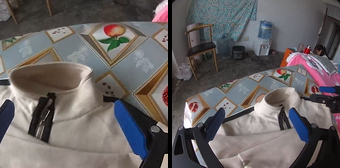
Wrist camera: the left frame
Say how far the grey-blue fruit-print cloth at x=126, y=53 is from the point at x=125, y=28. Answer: 0.080 metres
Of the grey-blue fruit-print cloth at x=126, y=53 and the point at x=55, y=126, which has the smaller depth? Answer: The point at x=55, y=126
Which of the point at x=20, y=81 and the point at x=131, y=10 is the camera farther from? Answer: The point at x=131, y=10
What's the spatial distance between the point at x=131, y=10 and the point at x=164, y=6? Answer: 0.848 metres
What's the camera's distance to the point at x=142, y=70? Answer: 0.259 metres
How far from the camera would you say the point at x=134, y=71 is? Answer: 0.262 metres
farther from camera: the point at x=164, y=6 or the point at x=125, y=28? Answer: The point at x=164, y=6
